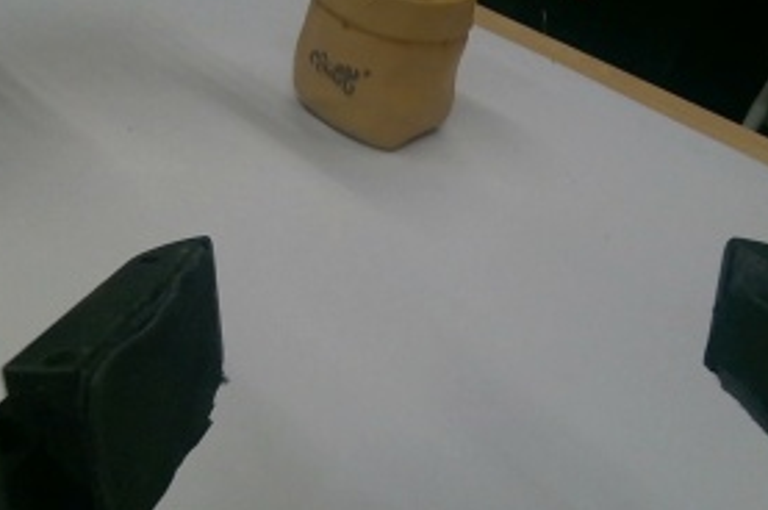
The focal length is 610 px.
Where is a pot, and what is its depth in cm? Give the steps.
Pixel: (381, 48)
Endpoints: (305, 19), (471, 26)
Apparent size = √((471 − 305)² + (26 − 19)²) = 166 px
Physical size ≈ 8.0 cm
Depth = focal length × physical size ÷ apparent size = 610 × 8.0 ÷ 166 = 29.4 cm
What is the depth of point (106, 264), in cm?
21.1
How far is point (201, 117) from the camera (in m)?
0.295
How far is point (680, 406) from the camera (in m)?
0.206
